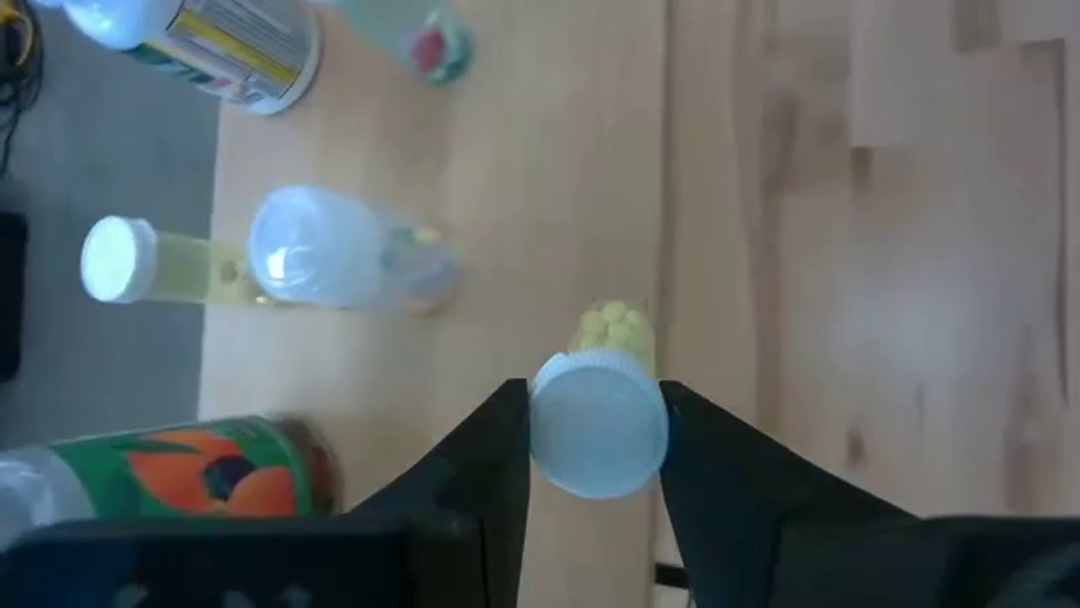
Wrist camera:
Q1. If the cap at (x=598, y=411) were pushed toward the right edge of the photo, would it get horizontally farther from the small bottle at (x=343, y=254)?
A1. yes

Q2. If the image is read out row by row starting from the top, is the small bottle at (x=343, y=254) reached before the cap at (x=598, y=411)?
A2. yes

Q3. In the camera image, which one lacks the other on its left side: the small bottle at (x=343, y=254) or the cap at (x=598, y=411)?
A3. the small bottle

